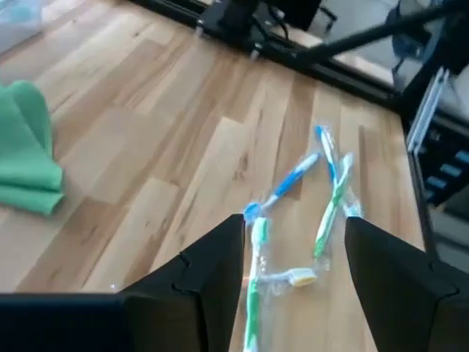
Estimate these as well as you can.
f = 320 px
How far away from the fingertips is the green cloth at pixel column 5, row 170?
about 31.0cm

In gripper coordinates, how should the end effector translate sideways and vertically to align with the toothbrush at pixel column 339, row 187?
right: 9.2cm, down: 10.5cm

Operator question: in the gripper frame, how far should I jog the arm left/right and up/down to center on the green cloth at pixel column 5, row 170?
left: 25.1cm, down: 3.7cm

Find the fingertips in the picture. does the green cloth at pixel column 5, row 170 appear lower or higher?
higher

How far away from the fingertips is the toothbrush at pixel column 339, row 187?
about 34.1cm

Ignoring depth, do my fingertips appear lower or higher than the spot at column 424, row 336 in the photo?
higher

